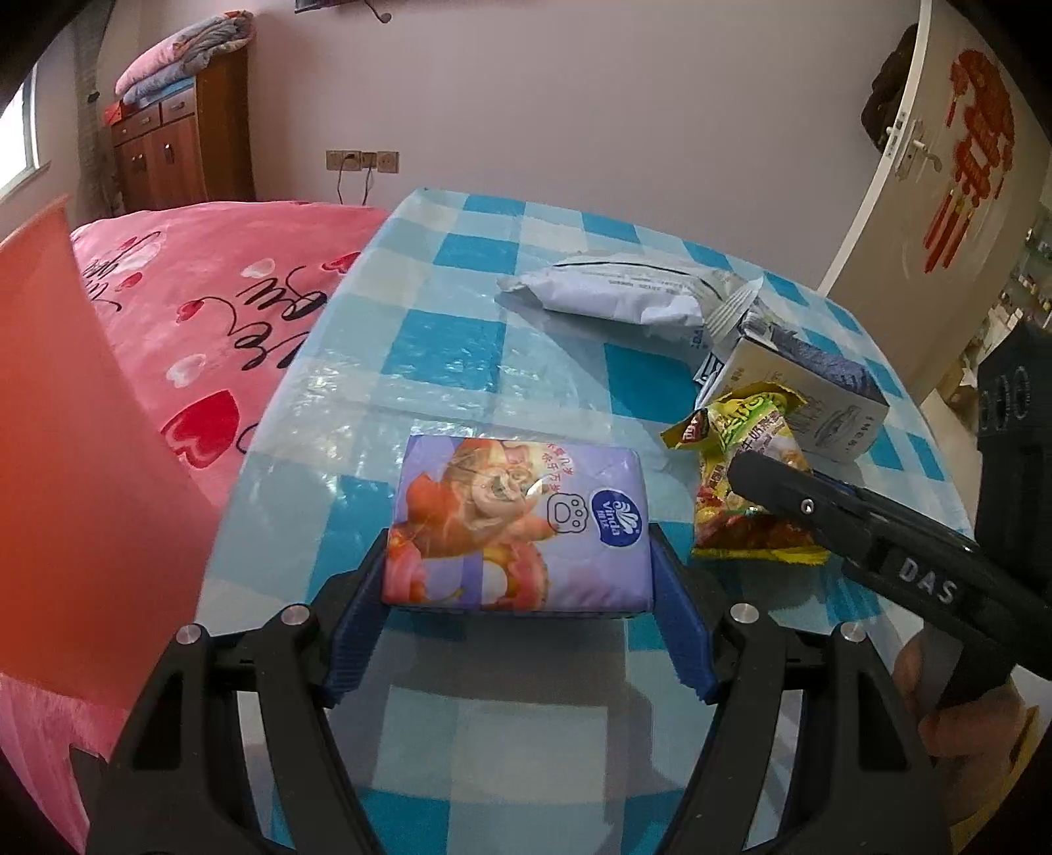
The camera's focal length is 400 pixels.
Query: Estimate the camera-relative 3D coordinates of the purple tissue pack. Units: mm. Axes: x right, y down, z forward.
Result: [0, 24, 104]
